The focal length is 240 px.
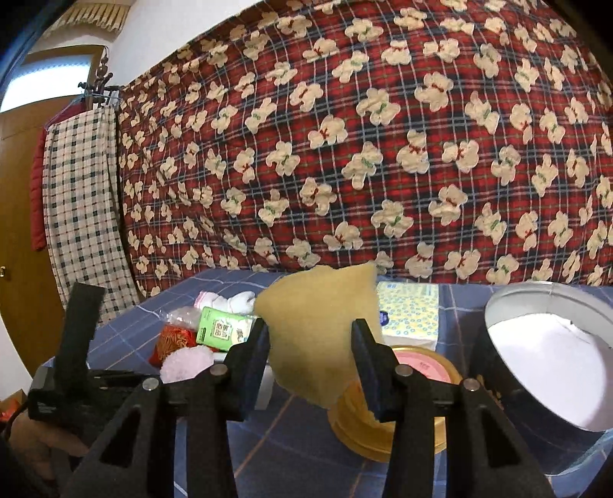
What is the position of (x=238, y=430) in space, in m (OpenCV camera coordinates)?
(-0.066, 0.155, 0.171)

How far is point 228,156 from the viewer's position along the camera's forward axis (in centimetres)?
47.3

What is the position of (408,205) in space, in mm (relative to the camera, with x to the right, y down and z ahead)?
(174, -104, 381)

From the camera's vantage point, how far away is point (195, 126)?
1.568ft

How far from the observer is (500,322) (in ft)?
0.81

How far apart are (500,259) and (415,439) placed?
46.7cm

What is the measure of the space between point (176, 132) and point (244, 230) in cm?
36.7

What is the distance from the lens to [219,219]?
550mm

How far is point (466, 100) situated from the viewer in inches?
10.32

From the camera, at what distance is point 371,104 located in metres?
0.33

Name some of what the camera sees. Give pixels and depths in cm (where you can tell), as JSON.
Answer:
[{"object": "gold tin", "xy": [383, 432], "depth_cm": 11.7}, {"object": "round bin", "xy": [547, 356]}, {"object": "tan sponge", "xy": [318, 325], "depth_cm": 10.0}]

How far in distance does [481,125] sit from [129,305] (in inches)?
49.77

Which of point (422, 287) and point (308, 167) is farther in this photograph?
point (308, 167)

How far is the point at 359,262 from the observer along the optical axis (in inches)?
18.20

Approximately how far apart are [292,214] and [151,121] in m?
0.62

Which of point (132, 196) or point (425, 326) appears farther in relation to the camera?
point (132, 196)

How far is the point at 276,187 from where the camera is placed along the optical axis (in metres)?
0.46

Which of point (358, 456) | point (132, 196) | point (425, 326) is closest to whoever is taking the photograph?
point (358, 456)
